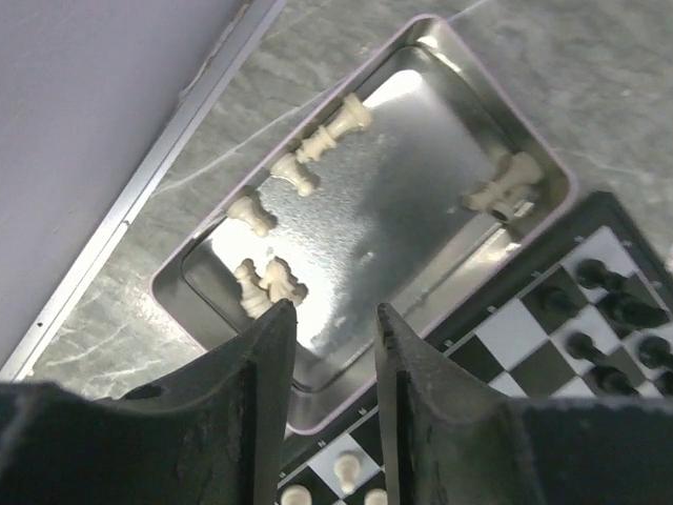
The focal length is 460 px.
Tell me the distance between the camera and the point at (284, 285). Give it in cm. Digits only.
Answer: 26.3
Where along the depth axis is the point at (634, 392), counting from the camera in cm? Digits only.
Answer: 26.1
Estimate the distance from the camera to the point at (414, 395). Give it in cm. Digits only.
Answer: 7.4
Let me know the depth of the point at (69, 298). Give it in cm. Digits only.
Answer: 27.4
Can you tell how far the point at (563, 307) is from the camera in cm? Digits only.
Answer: 25.4
